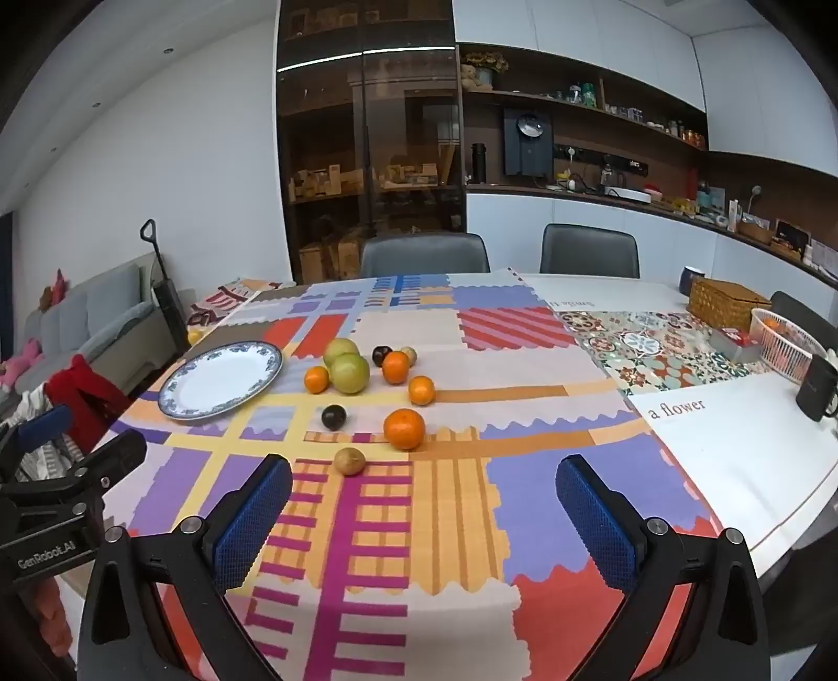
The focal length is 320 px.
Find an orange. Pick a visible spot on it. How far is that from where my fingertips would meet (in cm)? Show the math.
Where the fingertips would meet: pixel (426, 450), depth ≈ 12.9 cm
Orange: pixel (403, 426), depth ≈ 29.6 cm
Forward = object depth - fingertip depth = 29.6 - 12.9 = 16.7 cm
Right of the fingertips ≈ -2.1 cm
Down from the fingertips ≈ 2.4 cm
Distance = √(forward² + right² + down²) = √(16.7² + (-2.1)² + 2.4²) = 17.0 cm
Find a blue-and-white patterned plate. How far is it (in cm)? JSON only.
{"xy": [228, 374], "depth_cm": 43.6}
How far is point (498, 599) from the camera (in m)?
0.173
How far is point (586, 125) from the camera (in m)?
1.302
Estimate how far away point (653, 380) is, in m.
0.385
